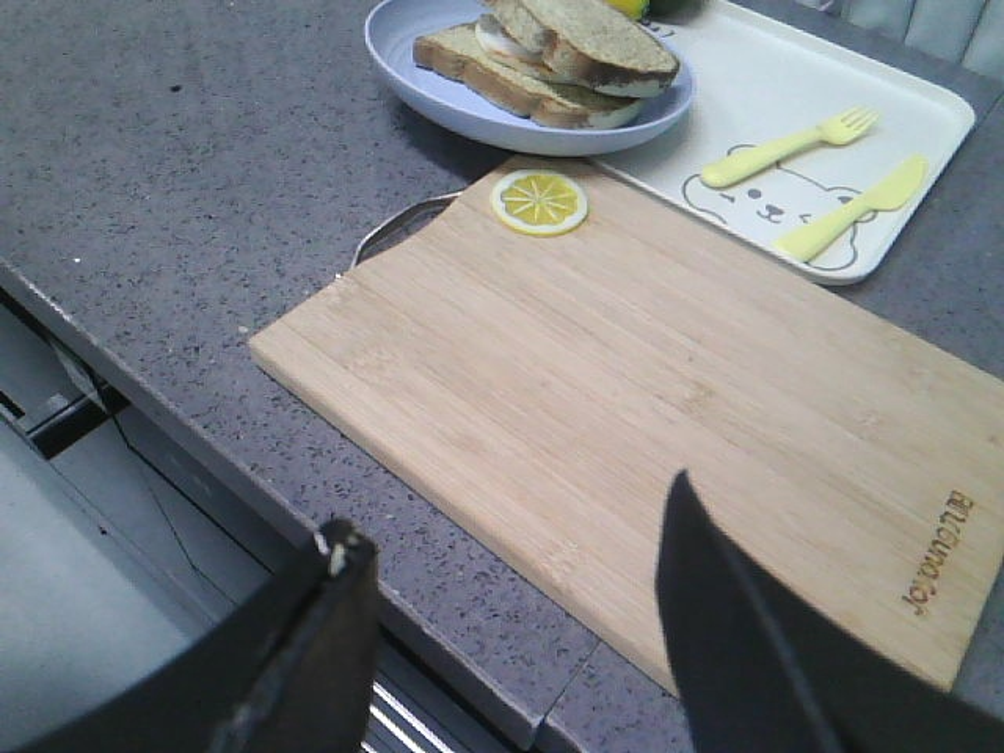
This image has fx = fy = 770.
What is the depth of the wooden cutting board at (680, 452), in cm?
35.1
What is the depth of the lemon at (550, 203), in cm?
45.7
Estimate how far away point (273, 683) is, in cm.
7.4
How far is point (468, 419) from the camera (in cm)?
35.8
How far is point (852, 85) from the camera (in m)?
0.60
